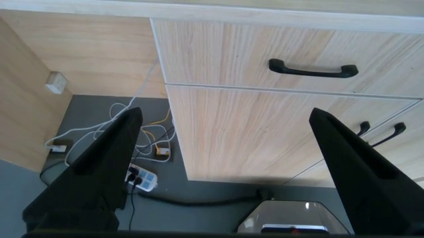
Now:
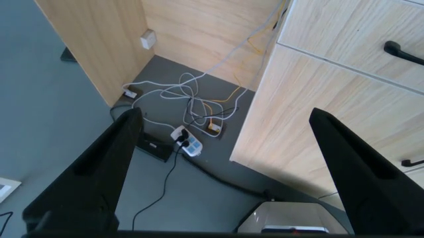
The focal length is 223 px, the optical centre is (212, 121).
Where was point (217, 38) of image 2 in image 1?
[130, 61]
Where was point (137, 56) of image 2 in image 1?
[50, 105]
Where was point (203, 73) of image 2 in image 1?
[132, 98]
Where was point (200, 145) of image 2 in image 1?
[154, 176]
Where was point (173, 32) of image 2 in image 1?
[81, 68]
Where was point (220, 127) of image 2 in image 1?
[168, 148]
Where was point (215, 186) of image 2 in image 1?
[183, 212]
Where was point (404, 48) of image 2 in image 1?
[287, 62]
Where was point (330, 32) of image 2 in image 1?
[211, 64]
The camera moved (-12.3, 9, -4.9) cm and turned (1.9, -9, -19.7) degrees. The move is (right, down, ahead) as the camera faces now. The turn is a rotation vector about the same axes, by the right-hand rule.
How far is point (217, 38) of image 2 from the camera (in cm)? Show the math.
Same point in image 1: (130, 61)
Lens distortion: small
Without the rotation = (130, 61) rotated by (-1.9, 9, 19.7) degrees = (190, 54)
Shift in x = 190 - 217 = -27 px
Pixels from centre = 190 - 212 = -22 px
Depth = (focal length × move right - pixels from centre × move ahead) / shift = (223 × (-12.3) - (-22) × (-4.9)) / (-27) = (-2742.9 - 107.8) / (-27) = -2850.7 / (-27) = 105.6 cm
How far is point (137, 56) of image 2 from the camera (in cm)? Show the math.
Same point in image 1: (50, 105)
Lens distortion: small
Without the rotation = (50, 105) rotated by (-1.9, 9, 19.7) degrees = (110, 70)
Shift in x = 110 - 137 = -27 px
Pixels from centre = 110 - 212 = -102 px
Depth = (focal length × move right - pixels from centre × move ahead) / shift = (223 × (-12.3) - (-102) × (-4.9)) / (-27) = (-2742.9 - 499.8) / (-27) = -3242.7 / (-27) = 120.1 cm
